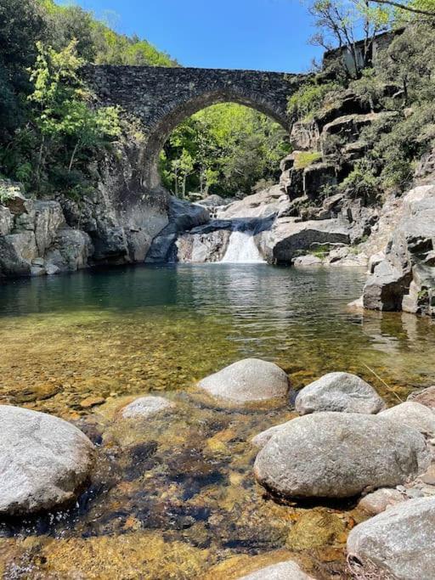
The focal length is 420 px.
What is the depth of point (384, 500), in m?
2.52
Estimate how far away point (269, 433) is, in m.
3.33
